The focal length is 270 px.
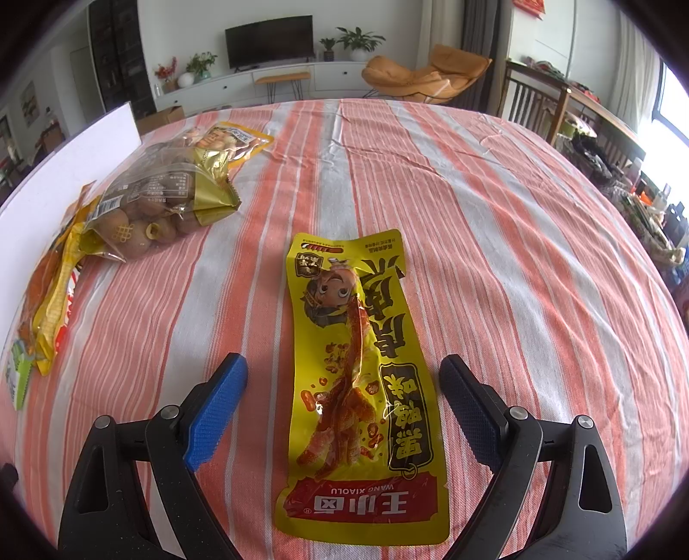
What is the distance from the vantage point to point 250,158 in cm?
23.2

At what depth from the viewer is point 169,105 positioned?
176.5 centimetres

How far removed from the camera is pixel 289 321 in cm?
12.4

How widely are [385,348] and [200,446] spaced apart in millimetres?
78

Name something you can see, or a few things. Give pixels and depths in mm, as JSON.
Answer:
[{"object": "long yellow snack pouch", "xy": [359, 366], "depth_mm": 97}]

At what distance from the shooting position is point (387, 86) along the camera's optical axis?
4.069 ft

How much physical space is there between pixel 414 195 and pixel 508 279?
0.09 metres

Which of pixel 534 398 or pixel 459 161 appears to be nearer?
pixel 534 398

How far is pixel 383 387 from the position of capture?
0.09m

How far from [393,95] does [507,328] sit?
5.466 ft

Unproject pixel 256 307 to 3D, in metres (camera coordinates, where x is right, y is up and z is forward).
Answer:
(-0.043, -0.009, 0.128)

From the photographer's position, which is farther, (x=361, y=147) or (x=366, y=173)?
(x=361, y=147)

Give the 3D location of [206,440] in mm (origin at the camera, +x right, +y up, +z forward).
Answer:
(-42, -48, 65)

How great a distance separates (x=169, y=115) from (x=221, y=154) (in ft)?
8.38

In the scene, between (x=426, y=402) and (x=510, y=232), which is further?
(x=510, y=232)

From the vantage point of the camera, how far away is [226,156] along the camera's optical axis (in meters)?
0.17

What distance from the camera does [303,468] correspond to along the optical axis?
0.08 meters

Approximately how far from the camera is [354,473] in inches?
2.91
